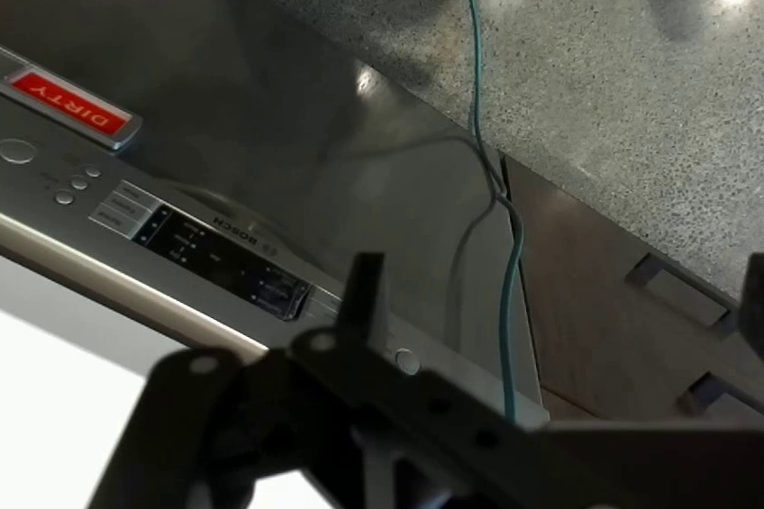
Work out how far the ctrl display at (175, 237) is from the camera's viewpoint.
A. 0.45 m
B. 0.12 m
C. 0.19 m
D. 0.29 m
A

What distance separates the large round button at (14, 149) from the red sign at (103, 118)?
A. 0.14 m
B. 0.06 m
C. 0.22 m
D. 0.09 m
D

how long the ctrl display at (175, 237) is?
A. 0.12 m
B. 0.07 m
A

